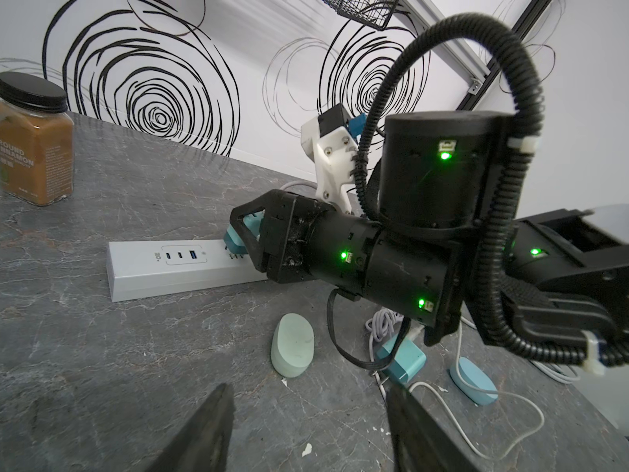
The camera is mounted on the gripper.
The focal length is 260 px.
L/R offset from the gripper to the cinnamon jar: 24.0 centimeters to the left
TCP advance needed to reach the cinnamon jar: 18.5 centimeters
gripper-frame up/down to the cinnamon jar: 7.0 centimeters up
